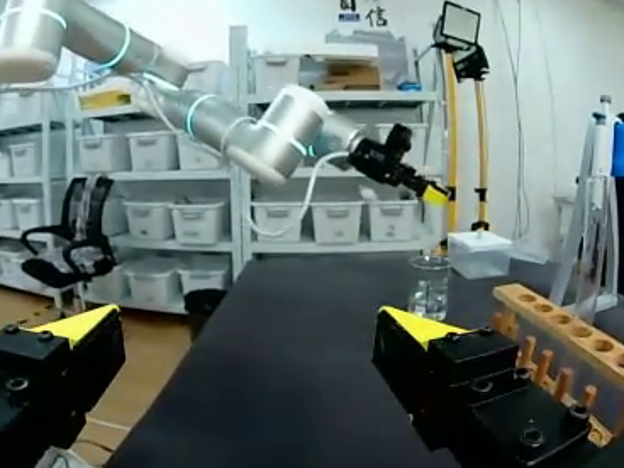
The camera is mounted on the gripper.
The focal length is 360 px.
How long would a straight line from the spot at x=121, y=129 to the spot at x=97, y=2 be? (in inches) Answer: 49.8 inches.
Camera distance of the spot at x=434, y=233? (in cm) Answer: 220.3 centimeters.
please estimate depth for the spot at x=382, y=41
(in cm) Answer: 225.6 centimeters.
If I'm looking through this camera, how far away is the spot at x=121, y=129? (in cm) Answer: 232.2 centimeters.
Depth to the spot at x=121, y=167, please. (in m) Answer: 1.973 meters.
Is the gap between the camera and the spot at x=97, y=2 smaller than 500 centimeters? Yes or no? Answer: Yes.
